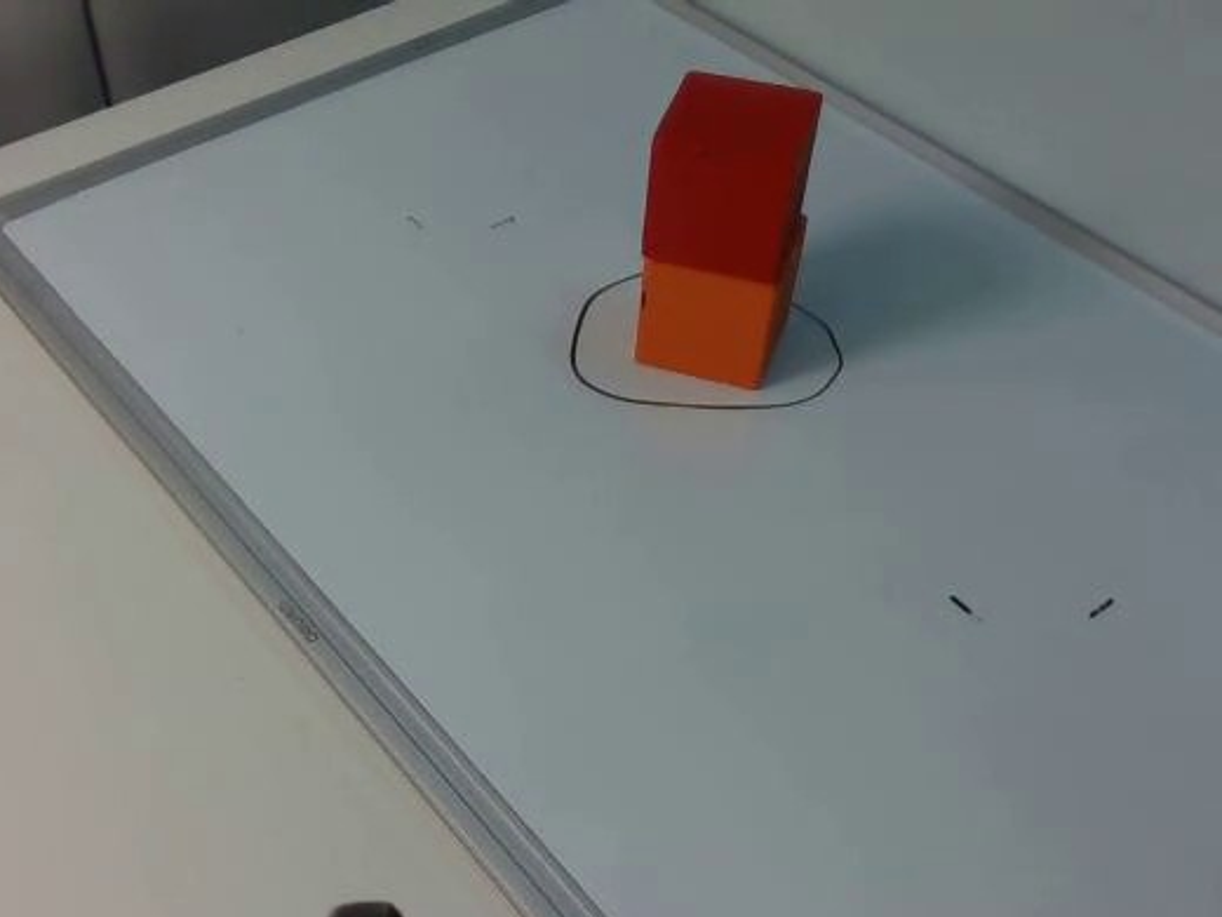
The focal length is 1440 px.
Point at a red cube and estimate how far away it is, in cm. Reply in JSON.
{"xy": [729, 161], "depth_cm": 49.8}
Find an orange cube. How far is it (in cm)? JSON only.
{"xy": [717, 318], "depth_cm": 54.5}
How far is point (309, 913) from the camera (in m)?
0.428
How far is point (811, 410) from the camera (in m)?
0.559
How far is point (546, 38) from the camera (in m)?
0.752
